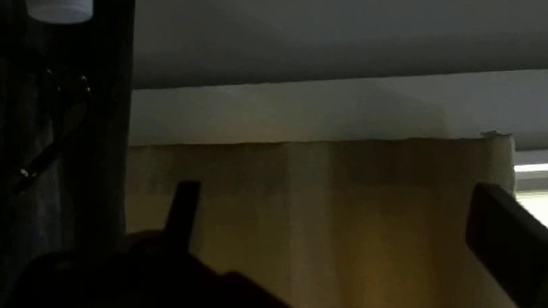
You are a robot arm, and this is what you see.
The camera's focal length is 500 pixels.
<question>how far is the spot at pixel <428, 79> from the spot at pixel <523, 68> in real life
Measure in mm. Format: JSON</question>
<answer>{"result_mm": 199}</answer>
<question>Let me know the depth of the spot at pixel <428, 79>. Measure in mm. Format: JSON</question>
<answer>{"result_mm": 878}</answer>
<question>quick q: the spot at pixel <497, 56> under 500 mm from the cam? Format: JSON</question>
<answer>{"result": false}</answer>
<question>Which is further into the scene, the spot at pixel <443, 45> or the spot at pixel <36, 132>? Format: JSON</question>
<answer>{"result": "spot at pixel <443, 45>"}</answer>
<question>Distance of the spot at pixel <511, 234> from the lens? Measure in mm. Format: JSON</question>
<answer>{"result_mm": 141}</answer>
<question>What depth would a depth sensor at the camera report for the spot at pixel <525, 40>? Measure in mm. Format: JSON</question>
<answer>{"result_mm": 931}</answer>
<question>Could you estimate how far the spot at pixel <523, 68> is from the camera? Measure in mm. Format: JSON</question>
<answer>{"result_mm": 937}</answer>
